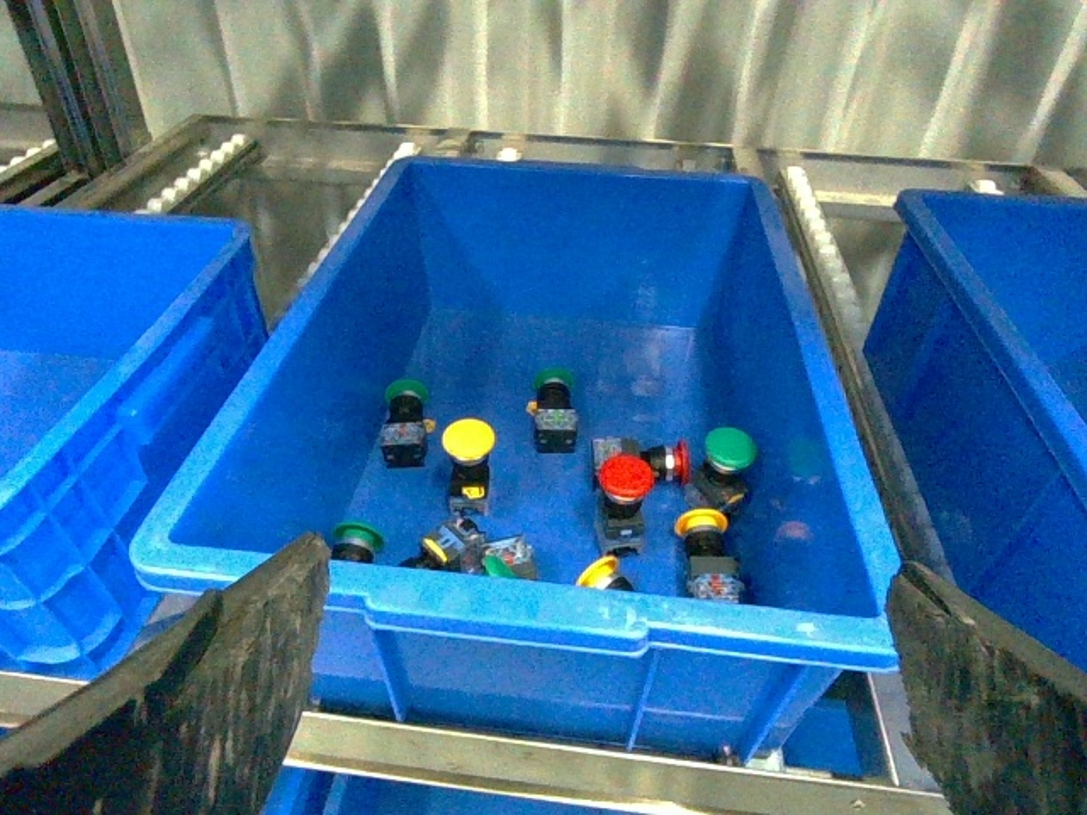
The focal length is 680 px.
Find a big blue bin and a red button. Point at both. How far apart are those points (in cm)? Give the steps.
Big blue bin: at (478, 272), depth ~ 75.1 cm
Red button: at (629, 479), depth ~ 49.3 cm
Difference in the image plane ~ 24.6 cm
Depth difference = 75.1 - 49.3 = 25.8 cm
Straight-line distance = sqrt(difference in the image plane**2 + depth difference**2) = sqrt(24.6**2 + 25.8**2) = 35.6 cm
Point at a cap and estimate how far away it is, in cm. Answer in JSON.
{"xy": [731, 449], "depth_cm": 51.4}
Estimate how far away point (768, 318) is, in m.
0.529
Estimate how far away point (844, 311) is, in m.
0.699
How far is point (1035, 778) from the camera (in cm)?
7.3
